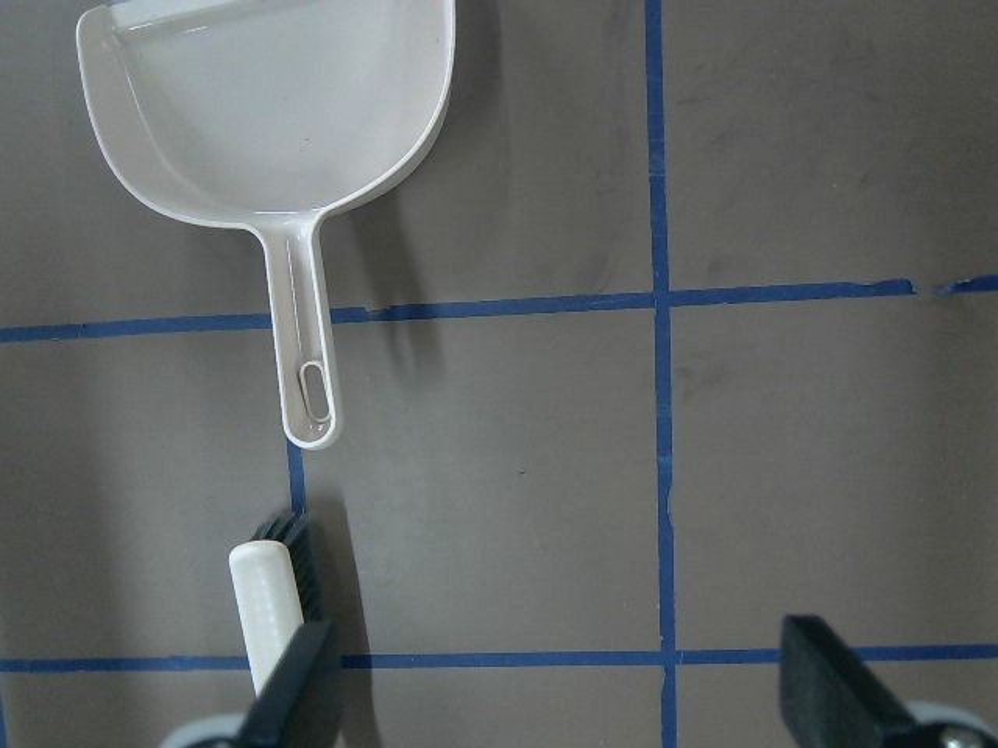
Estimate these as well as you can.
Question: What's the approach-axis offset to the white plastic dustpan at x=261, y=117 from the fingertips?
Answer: 31.8 cm

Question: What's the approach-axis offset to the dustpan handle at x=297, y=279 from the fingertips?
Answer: 24.5 cm

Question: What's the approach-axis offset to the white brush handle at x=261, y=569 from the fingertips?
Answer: 27.0 cm

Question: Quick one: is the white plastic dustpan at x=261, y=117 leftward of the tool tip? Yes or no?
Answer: yes

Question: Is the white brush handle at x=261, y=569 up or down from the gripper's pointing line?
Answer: down

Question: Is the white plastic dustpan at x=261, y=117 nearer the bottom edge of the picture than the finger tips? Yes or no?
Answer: no

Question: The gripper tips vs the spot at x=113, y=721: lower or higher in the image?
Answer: higher

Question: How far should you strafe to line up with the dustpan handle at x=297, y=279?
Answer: left: 12.5 cm

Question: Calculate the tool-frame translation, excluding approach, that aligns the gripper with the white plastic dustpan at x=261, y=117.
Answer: left: 16.7 cm, up: 19.3 cm

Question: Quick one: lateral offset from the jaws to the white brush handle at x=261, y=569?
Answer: left: 15.9 cm

